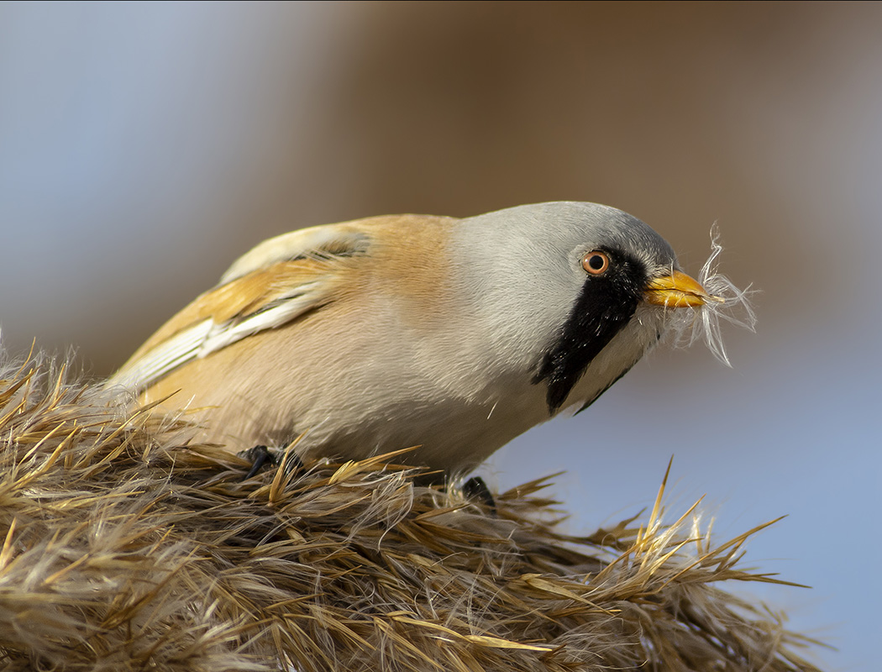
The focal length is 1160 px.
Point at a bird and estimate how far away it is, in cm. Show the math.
Pixel: (416, 333)
Endpoints: (111, 382), (698, 285)
Apparent size = √((698 - 111)² + (382 - 285)²) = 595 px
Actual size ≈ 9.2 cm
Depth = focal length · actual size / apparent size = 1160 · 9.2 / 595 = 17.9 cm
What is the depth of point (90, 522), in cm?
13.1
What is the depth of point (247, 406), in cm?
18.0
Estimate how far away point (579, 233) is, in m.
0.18
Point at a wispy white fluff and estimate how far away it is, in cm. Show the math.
Pixel: (715, 308)
Endpoints: (709, 349), (718, 228)
Apparent size = √((718 - 709)² + (349 - 228)²) = 121 px
Actual size ≈ 1.9 cm
Depth = focal length · actual size / apparent size = 1160 · 1.9 / 121 = 18.2 cm
